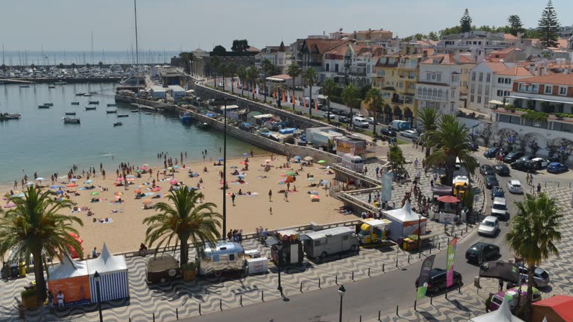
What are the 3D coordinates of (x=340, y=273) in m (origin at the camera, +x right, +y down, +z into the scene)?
(2.89, 6.00, 26.98)

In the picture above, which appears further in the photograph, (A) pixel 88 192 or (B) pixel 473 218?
(A) pixel 88 192

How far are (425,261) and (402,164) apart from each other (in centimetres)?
2325

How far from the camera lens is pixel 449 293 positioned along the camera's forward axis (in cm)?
2470

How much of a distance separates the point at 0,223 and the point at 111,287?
234 inches

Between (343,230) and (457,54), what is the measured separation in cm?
4842

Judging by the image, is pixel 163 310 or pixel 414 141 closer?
pixel 163 310

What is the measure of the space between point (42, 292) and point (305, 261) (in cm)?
1343

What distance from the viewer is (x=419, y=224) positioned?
29.3 metres

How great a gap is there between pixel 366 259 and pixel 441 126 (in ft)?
58.7

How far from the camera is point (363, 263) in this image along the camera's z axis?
28.3 m

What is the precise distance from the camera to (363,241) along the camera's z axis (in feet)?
102

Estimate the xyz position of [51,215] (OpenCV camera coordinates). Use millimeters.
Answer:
(-11004, 2545, 23849)

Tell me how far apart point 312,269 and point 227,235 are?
8.75 meters

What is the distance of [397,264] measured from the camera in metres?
27.9

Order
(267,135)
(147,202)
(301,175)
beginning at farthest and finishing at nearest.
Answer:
(267,135), (301,175), (147,202)

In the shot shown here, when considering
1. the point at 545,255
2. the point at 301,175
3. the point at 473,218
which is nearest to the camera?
the point at 545,255

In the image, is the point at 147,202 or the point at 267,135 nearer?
the point at 147,202

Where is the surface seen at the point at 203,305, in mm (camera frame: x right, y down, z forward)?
(-3853, 6691, 23572)

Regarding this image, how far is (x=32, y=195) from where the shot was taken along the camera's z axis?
23505 mm

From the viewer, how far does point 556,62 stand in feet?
240

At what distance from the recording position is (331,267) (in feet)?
91.7

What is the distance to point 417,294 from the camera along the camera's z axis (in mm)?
22829
